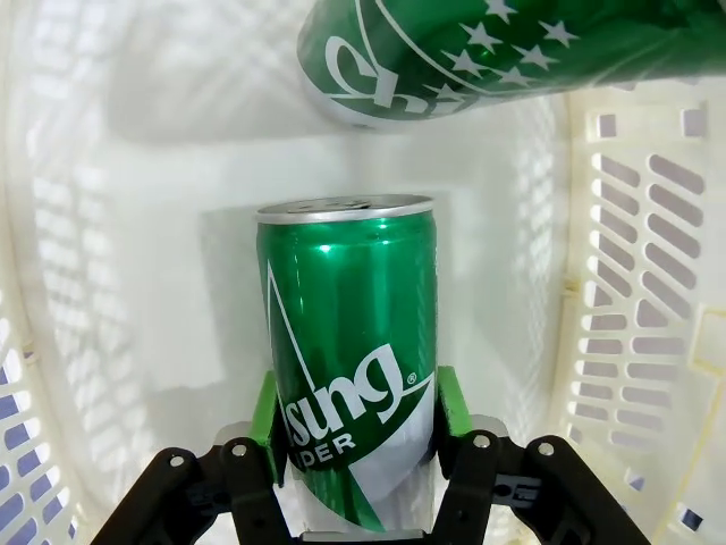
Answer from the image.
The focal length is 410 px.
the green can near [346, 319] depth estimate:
9.8 centimeters
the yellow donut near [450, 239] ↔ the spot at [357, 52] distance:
Not in view
